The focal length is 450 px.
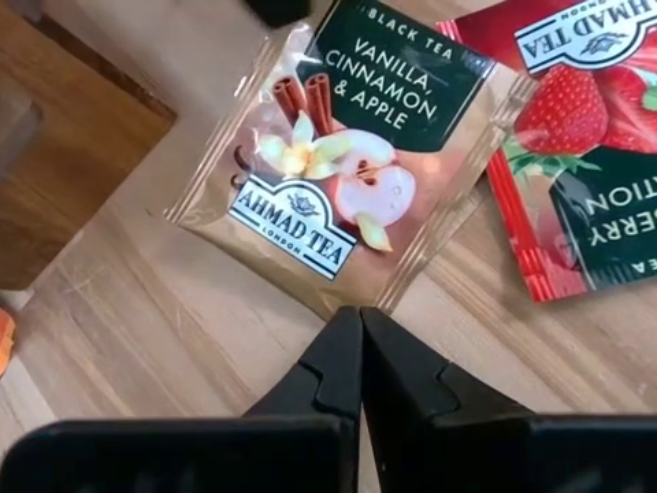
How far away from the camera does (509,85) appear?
0.355 ft

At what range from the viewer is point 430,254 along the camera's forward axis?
112 mm

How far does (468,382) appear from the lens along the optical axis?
0.219ft

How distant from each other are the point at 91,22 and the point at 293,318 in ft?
0.426

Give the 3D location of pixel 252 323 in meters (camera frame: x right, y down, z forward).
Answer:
(-0.021, 0.021, 0.122)

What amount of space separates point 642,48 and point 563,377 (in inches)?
3.05

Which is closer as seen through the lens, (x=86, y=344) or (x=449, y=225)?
(x=449, y=225)

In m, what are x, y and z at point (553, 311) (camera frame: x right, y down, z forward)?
(0.052, 0.015, 0.103)

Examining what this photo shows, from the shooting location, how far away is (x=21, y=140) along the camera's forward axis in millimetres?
111

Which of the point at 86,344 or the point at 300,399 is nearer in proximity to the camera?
the point at 300,399

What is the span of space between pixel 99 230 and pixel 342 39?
95 millimetres

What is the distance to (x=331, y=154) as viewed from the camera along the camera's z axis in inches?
4.40

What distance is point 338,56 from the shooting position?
113mm

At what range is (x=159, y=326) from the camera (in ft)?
0.423

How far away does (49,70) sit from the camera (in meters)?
0.102

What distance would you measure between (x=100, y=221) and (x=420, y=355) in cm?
11.3

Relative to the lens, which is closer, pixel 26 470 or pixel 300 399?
pixel 26 470
